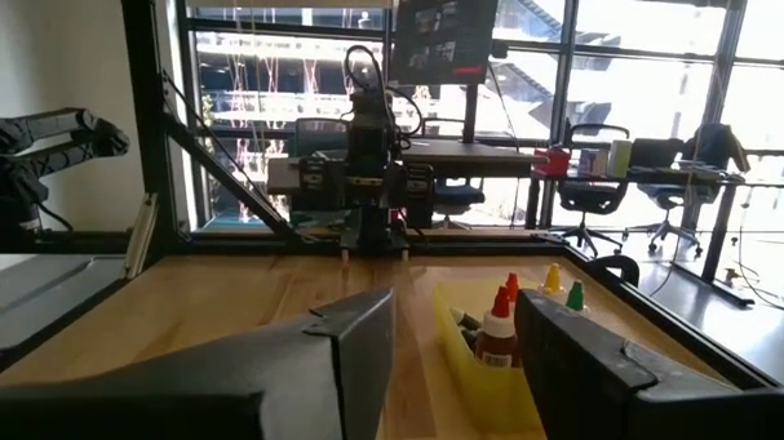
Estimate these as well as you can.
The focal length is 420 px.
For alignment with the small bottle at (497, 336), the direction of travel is right.
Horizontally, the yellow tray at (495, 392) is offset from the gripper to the right.
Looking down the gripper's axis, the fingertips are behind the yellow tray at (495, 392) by 7 inches.
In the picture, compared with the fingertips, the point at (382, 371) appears lower.
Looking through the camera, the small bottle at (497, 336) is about 13 inches away.
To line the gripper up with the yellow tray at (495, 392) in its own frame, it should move 2 inches to the right and 7 inches down.
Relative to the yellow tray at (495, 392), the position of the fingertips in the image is higher.
